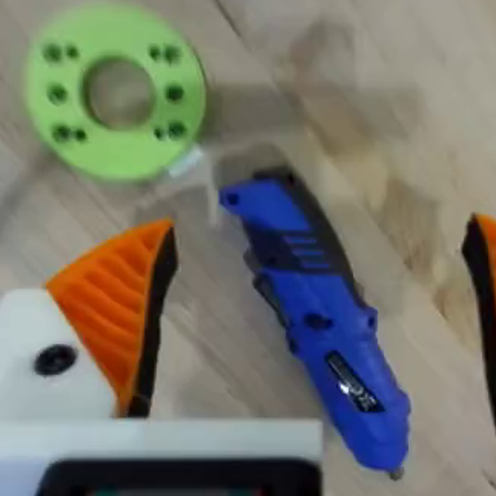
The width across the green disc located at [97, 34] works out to 87 mm.
